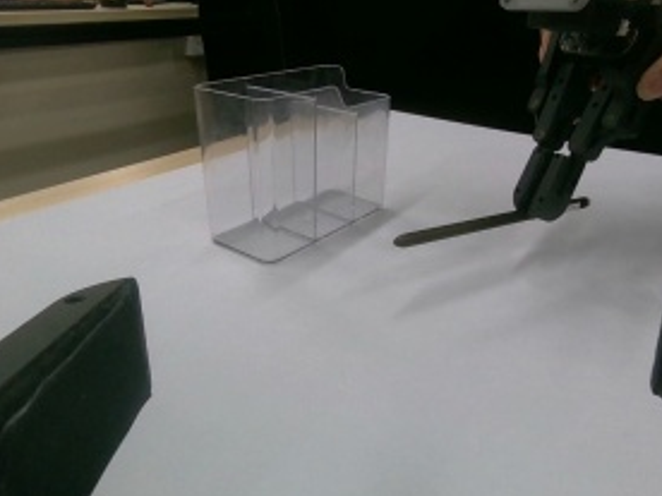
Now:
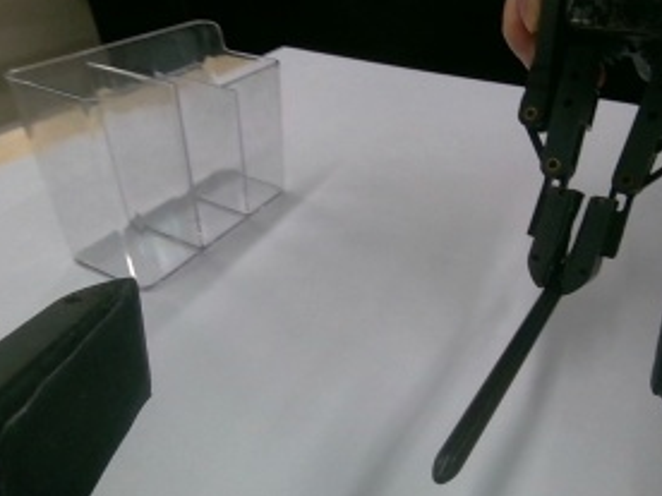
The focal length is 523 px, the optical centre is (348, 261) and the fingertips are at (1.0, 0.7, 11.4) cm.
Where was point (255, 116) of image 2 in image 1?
[368, 139]
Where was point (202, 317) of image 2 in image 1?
[313, 287]
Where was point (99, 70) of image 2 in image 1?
[255, 91]
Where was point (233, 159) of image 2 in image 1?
[347, 174]
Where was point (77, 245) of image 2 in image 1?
[218, 229]
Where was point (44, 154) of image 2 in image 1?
[208, 159]
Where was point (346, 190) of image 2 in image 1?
[434, 210]
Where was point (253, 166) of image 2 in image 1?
[359, 188]
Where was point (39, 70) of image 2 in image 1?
[215, 86]
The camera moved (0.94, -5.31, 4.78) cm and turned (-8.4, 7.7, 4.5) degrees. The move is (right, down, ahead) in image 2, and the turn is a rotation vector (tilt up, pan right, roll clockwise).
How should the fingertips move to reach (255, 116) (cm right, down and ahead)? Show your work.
In image 1: (368, 139)
Lens distortion: small
Corrected for the turn = (368, 139) rotated by (8.4, -7.7, -4.5) degrees = (283, 55)
Parallax in y = 55 - 116 = -61 px
Pixels from centre = 55 - 261 = -206 px
Depth = (focal length * move down - pixels from centre * move ahead) / parallax = (523 * (-5.31) - (-206) * 4.78) / (-61) = (-2777.13 - (-984.68)) / (-61) = -1792.45 / (-61) = 29.4 cm
Right of the camera = (x - centre x) * depth / focal length = (255 - 348) * 29.4 / 523 = -5.2 cm
Down from the camera = (y - centre y) * depth / focal length = (116 - 261) * 29.4 / 523 = -8.2 cm
Offset = (right, down, depth) - fingertips = (-5.2, -8.2, 29.4) - (1.0, 0.7, 11.4) = (-6.2, -8.9, 18.0) cm
Between the fingers? no
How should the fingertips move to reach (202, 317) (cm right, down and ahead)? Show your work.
In image 1: (313, 287)
Lens distortion: small
Corrected for the turn = (313, 287) rotated by (8.4, -7.7, -4.5) degrees = (240, 215)
Parallax in y = 215 - 317 = -102 px
Pixels from centre = 215 - 261 = -46 px
Depth = (focal length * move down - pixels from centre * move ahead) / parallax = (523 * (-5.31) - (-46) * 4.78) / (-102) = (-2777.13 - (-219.88)) / (-102) = -2557.25 / (-102) = 25.1 cm
Right of the camera = (x - centre x) * depth / focal length = (202 - 348) * 25.1 / 523 = -7.0 cm
Down from the camera = (y - centre y) * depth / focal length = (317 - 261) * 25.1 / 523 = 2.7 cm
Offset = (right, down, depth) - fingertips = (-7.0, 2.7, 25.1) - (1.0, 0.7, 11.4) = (-8.0, 2.0, 13.7) cm
Between the fingers? no
